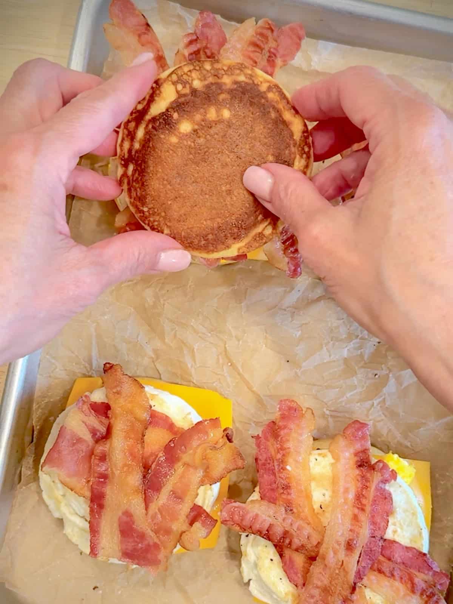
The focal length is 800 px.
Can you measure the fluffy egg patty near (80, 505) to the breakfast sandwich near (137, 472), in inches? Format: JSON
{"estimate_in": 1.6}
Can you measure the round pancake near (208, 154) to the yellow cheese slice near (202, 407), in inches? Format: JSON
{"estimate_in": 6.0}
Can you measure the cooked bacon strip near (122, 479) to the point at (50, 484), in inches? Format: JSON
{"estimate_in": 1.9}
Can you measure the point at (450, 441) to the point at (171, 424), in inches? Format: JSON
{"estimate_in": 6.7}
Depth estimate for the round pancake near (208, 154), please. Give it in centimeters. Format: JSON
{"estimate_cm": 40.6}
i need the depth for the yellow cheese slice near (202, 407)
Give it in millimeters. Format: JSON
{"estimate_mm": 470}
